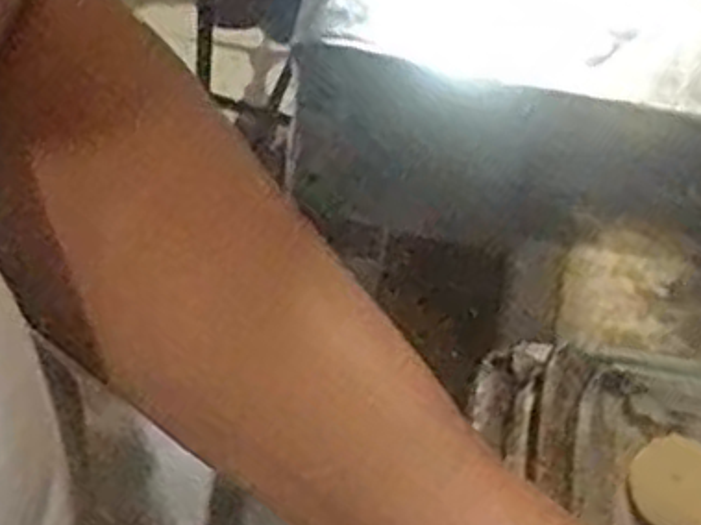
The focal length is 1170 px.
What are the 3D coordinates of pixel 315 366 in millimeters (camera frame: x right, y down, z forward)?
(-9, 25, 282)

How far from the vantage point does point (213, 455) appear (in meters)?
0.30

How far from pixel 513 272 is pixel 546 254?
0.046 feet

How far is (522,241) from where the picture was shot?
16.67 inches

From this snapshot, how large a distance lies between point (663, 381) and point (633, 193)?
0.306ft

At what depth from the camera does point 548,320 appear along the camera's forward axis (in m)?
0.41

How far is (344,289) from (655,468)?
4.55 inches

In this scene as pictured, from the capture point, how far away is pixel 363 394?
0.912 ft

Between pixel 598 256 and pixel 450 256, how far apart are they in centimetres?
5.3

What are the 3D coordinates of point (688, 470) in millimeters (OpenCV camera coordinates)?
(99, 61, 347)

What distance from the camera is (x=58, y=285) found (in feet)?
1.05

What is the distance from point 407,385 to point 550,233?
0.531 feet

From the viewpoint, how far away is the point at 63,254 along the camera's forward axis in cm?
31.4

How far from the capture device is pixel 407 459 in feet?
0.87

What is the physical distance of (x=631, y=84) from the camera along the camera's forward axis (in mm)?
434

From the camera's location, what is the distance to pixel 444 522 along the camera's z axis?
255 mm

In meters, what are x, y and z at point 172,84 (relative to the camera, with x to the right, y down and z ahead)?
(-0.050, -0.051, 0.329)
